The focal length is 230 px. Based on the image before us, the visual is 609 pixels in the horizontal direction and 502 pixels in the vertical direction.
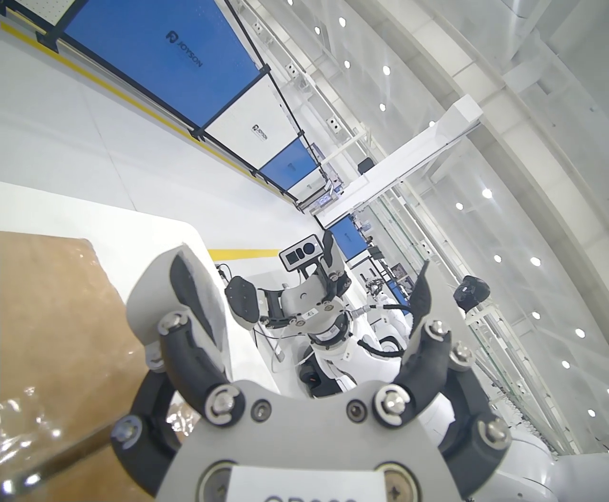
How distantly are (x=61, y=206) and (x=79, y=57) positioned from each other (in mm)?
2258

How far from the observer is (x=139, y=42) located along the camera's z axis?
1.581 meters

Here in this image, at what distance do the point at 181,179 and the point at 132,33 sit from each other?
3.589ft

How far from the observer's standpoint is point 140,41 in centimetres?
157.7

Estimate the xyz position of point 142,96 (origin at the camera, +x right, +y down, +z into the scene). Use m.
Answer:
(-1.560, -1.430, 1.989)

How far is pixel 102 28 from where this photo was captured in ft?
4.535

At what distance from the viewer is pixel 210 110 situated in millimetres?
2443

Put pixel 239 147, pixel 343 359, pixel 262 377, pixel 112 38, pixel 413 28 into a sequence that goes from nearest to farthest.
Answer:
pixel 343 359
pixel 262 377
pixel 112 38
pixel 239 147
pixel 413 28

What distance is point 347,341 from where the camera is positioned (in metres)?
0.311

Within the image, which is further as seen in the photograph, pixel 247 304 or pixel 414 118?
pixel 414 118

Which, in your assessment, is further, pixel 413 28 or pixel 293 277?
pixel 413 28

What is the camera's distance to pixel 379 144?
21.796ft

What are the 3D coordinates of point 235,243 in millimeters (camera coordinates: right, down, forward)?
(-682, -72, 2064)

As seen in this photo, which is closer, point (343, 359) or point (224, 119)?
point (343, 359)

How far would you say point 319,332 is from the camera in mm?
298

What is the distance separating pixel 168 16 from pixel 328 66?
6.540 metres

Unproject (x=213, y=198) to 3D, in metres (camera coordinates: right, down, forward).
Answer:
(-0.941, -0.509, 2.195)

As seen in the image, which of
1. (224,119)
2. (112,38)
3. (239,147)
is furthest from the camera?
(239,147)

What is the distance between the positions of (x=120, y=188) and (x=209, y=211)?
772 millimetres

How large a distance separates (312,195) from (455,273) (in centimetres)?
471.8

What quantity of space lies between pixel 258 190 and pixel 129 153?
7.304 feet

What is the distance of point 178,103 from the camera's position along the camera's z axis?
2.193 meters

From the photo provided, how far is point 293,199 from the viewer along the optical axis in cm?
558.6
